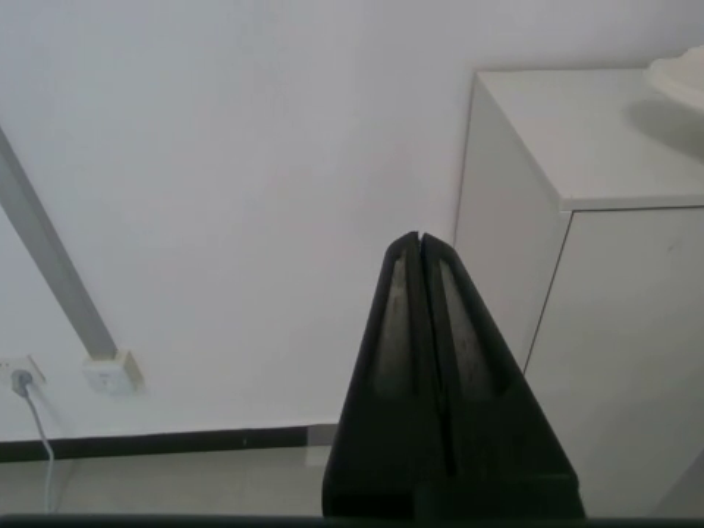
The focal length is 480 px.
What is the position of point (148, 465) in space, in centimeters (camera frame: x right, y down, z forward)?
(-40.1, 39.9, 95.9)

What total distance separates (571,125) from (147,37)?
16.84 inches

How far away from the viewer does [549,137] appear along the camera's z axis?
0.377 metres

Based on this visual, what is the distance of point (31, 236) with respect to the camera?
63.4 cm

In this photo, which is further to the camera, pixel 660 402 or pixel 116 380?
pixel 116 380

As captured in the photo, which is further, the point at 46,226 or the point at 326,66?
the point at 46,226

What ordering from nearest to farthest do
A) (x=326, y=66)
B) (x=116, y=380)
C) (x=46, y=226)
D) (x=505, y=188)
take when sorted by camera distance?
(x=505, y=188) < (x=326, y=66) < (x=46, y=226) < (x=116, y=380)

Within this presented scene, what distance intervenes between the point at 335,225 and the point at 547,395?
1.136ft

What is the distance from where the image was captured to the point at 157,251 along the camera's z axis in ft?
2.196

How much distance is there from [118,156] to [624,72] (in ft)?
1.926

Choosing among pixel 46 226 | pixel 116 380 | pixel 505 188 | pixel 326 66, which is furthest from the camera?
pixel 116 380

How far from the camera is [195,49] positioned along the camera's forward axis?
1.684 ft

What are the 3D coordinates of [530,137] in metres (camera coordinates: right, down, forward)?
(0.144, -0.103, 0.379)

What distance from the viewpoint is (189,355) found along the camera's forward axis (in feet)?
2.633

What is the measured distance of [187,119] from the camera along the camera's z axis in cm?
55.8

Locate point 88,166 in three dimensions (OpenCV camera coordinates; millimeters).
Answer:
(-316, -117, 592)

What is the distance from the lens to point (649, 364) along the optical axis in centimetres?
41.9

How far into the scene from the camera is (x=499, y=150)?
437 mm

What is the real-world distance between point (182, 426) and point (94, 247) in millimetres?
424

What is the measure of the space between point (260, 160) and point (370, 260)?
0.207 meters

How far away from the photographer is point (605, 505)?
0.642 meters

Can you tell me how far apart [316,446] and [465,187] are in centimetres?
64.2

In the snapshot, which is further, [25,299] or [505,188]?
[25,299]
